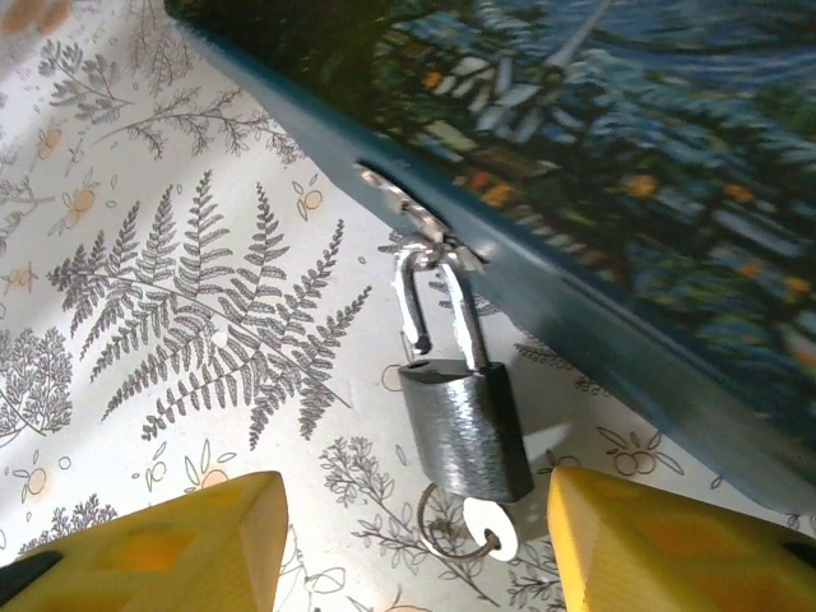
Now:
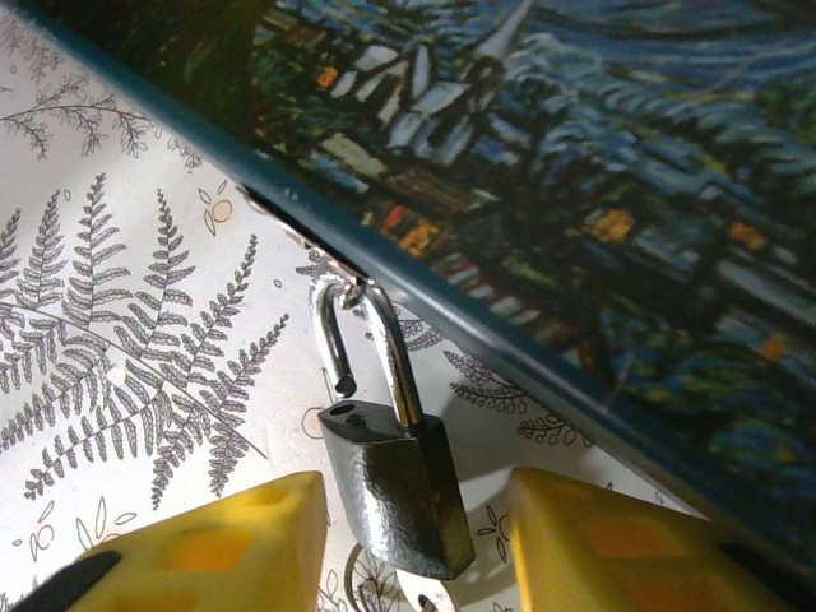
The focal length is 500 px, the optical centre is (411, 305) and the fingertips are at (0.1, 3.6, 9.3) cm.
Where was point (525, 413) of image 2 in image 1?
[571, 371]
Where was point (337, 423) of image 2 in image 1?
[415, 373]
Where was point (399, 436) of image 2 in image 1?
[470, 375]
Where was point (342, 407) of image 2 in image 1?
[418, 363]
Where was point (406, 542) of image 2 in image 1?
[474, 469]
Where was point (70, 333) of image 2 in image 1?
[181, 303]
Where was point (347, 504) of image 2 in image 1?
[421, 445]
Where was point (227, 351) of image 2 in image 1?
[316, 317]
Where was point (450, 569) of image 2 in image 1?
[512, 492]
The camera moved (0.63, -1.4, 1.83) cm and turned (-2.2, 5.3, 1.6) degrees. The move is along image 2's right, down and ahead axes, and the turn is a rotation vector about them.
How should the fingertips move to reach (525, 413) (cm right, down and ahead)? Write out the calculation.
In image 1: (571, 371)
Lens distortion: small
Without the rotation = (571, 371) rotated by (2.2, -5.3, -1.6) degrees = (522, 346)
Disparity in y = 346 - 413 = -67 px
Pixels from centre = 346 - 305 = 41 px
Depth = (focal length * move down - pixels from centre * move ahead) / disparity = (500 * (-1.4) - 41 * 1.83) / (-67) = (-700 - 75.03) / (-67) = -775.03 / (-67) = 11.6 cm
Right of the camera = (x - centre x) * depth / focal length = (525 - 411) * 11.6 / 500 = 2.6 cm
Down from the camera = (y - centre y) * depth / focal length = (413 - 305) * 11.6 / 500 = 2.5 cm
From the fingertips = (right, down, depth) - fingertips = (2.6, 2.5, 11.6) - (0.1, 3.6, 9.3) = (2.5, -1.1, 2.3) cm
Between the fingers? no
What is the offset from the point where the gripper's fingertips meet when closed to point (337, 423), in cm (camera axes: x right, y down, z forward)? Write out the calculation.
In image 1: (415, 373)
Lens distortion: small
Without the rotation = (415, 373) rotated by (2.2, -5.3, -1.6) degrees = (370, 354)
Disparity in y = 354 - 423 = -69 px
Pixels from centre = 354 - 305 = 49 px
Depth = (focal length * move down - pixels from centre * move ahead) / disparity = (500 * (-1.4) - 49 * 1.83) / (-69) = (-700 - 89.67) / (-69) = -789.67 / (-69) = 11.4 cm
Right of the camera = (x - centre x) * depth / focal length = (337 - 411) * 11.4 / 500 = -1.7 cm
Down from the camera = (y - centre y) * depth / focal length = (423 - 305) * 11.4 / 500 = 2.7 cm
From the fingertips = (right, down, depth) - fingertips = (-1.7, 2.7, 11.4) - (0.1, 3.6, 9.3) = (-1.8, -0.9, 2.1) cm
Between the fingers? no
